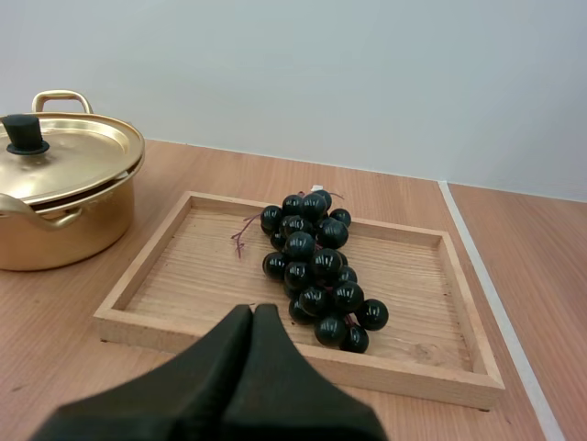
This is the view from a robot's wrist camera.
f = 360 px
the depth at the gold pot seen at (55, 197)? In centimetres, please. -> about 24 centimetres
the depth at the wooden tray seen at (175, 277)? In centimetres, please. -> about 28 centimetres
the depth at the point at (187, 265)? In centimetres, please. -> about 29 centimetres
the depth at the point at (508, 307)? In centimetres, please. -> about 30 centimetres
the depth at the point at (126, 320)? In centimetres, please. -> about 23 centimetres
